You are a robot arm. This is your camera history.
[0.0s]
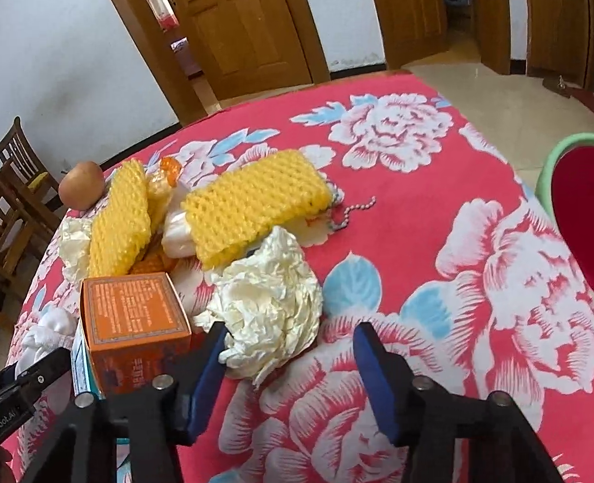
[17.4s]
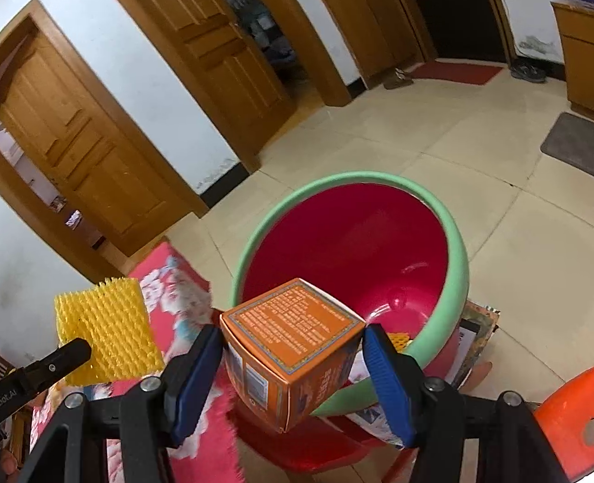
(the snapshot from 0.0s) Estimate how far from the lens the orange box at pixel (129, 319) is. About 4 inches.
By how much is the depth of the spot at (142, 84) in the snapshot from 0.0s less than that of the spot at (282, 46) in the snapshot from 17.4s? 76 inches.
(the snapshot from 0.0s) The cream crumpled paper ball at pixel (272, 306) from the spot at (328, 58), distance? About 67 inches.
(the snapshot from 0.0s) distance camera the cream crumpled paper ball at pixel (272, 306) About 4 inches.
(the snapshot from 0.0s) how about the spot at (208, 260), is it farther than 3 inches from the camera Yes.
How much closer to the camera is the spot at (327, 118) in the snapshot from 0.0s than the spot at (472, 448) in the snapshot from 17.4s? 5 inches.
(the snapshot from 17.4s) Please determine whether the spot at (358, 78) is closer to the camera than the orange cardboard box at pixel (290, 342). No.
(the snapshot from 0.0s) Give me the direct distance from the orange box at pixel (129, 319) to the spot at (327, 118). About 9 inches.
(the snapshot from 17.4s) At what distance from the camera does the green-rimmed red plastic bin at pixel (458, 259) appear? About 7 inches.
